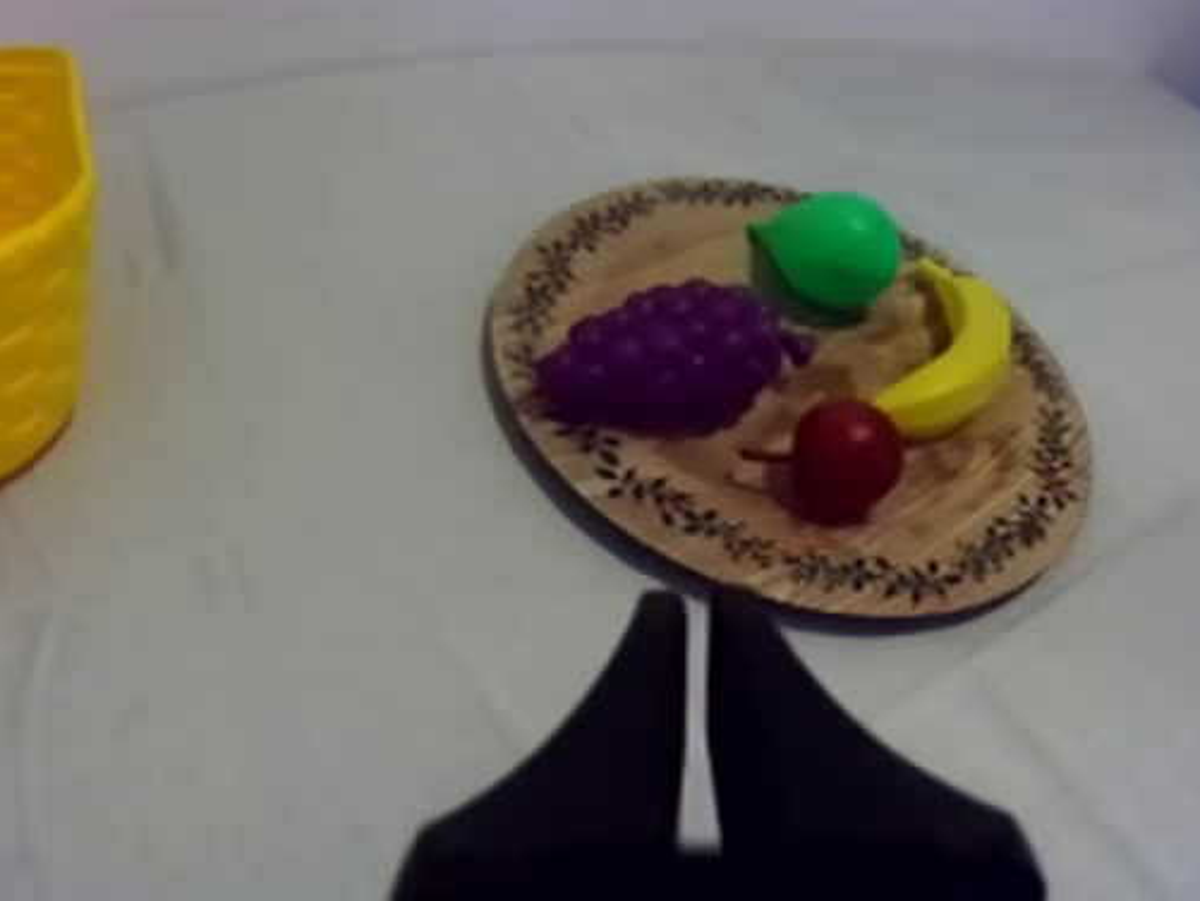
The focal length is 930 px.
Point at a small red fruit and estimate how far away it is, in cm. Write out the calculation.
Position in the image: (844, 456)
Opposite edges: (821, 526), (864, 404)
Apparent size = √((864 - 821)² + (526 - 404)²) = 129 px
True size ≈ 5.7 cm
Distance = focal length · true size / apparent size = 930 · 5.7 / 129 = 41.1 cm
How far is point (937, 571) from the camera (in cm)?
39.7
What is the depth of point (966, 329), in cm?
49.1
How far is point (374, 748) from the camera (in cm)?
29.9
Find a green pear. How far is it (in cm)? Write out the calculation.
Position in the image: (832, 248)
Opposite edges: (781, 281), (893, 221)
Apparent size = √((893 - 781)² + (281 - 221)²) = 127 px
True size ≈ 7.3 cm
Distance = focal length · true size / apparent size = 930 · 7.3 / 127 = 53.5 cm
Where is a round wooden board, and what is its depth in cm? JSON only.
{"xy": [985, 540], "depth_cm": 41.8}
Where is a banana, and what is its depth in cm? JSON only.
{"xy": [956, 351], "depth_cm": 46.9}
